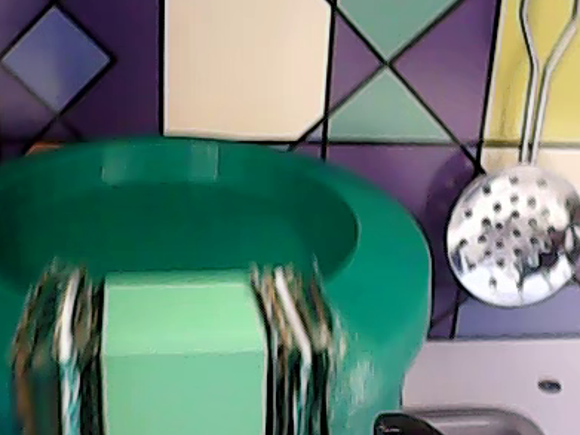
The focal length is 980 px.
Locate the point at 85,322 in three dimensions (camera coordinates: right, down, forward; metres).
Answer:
(-0.025, 0.013, 0.117)

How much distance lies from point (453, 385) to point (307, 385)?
0.846 ft

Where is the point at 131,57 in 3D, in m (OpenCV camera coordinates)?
(-0.052, -0.052, 0.317)

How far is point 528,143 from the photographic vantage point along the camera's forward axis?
0.34 metres

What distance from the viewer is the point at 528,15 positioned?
1.060ft

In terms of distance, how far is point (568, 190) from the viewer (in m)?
0.34

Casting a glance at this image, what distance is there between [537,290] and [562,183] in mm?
39

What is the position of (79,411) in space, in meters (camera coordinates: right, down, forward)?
(-0.025, 0.023, 0.114)

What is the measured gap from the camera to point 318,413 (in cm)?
11.9

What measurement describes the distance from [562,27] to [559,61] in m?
0.01

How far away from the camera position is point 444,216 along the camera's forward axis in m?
0.36

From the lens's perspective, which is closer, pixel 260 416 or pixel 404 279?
pixel 260 416

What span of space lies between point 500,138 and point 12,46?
0.17 metres

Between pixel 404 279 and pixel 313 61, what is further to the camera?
pixel 313 61

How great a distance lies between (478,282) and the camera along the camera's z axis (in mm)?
344

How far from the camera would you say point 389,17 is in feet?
1.05

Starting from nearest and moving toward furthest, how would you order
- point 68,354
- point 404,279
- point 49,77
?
1. point 68,354
2. point 404,279
3. point 49,77

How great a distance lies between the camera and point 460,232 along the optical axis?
13.38 inches

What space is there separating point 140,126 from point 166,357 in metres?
0.22

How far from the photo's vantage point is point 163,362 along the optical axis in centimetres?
11.3

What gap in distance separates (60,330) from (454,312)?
283mm

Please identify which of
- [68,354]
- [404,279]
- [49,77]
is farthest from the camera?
[49,77]

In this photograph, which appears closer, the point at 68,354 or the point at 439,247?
the point at 68,354
